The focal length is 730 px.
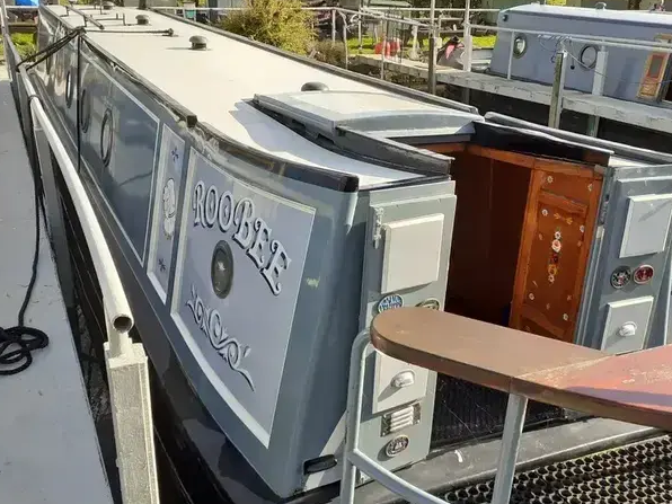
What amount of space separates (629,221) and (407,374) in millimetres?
1112

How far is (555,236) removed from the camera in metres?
3.28

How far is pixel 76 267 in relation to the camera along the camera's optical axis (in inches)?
220

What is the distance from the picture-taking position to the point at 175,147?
3.69m

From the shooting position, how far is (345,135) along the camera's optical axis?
296 centimetres

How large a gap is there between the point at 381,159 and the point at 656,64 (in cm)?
868

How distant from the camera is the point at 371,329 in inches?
77.7

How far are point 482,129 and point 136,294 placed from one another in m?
2.10

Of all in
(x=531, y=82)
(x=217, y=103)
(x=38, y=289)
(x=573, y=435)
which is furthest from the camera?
(x=531, y=82)

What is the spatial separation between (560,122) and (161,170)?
27.8ft

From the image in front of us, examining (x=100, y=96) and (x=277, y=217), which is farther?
(x=100, y=96)

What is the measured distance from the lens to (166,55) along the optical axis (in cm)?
547

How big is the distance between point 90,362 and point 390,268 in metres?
2.82

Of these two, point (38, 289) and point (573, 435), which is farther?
point (38, 289)

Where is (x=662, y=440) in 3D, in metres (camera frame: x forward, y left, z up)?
(3.27, -1.45, -0.83)

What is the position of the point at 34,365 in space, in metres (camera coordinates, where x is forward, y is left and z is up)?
(4.13, 1.70, -0.64)

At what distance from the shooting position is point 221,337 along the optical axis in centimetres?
307

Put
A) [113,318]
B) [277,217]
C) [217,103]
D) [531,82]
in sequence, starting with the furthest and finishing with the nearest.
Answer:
[531,82] → [217,103] → [277,217] → [113,318]

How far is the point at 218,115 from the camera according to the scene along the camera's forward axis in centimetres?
358

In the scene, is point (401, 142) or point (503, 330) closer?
point (503, 330)

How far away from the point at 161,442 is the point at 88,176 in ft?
9.75

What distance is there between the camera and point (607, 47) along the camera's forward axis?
1067 cm

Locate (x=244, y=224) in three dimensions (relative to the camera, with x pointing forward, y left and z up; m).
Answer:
(2.91, 0.37, 0.11)
